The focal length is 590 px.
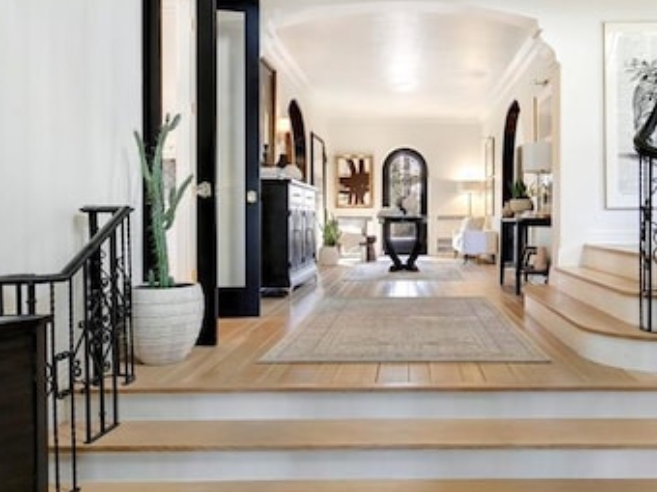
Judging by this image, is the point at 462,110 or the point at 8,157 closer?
the point at 8,157

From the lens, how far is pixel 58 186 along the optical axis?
2.81 m

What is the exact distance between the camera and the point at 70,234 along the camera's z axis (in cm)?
293

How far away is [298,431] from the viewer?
253cm

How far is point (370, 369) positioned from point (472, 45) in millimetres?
5187

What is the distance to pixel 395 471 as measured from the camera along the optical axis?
2.35 m

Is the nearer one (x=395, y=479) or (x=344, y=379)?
(x=395, y=479)

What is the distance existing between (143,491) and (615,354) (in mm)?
2208

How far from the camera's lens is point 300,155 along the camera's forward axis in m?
9.25

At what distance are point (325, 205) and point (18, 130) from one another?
972 cm

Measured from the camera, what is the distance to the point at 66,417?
278cm

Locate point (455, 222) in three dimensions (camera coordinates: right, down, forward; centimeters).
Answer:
(271, -49, 1222)

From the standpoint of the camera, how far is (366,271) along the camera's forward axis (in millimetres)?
8693

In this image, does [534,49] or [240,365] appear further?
[534,49]

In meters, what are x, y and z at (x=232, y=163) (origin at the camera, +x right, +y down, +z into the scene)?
(-0.74, -0.68, 4.88)

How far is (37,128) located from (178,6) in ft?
7.67

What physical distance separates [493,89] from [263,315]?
623 centimetres

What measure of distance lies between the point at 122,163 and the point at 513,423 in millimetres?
2435

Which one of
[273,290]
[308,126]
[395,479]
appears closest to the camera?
[395,479]

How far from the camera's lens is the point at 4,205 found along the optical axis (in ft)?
8.14

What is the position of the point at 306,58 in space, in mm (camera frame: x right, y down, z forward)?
(-266, -2518, 7903)

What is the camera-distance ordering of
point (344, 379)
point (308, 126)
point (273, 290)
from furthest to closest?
point (308, 126) > point (273, 290) > point (344, 379)

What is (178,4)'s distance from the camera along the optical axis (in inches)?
180
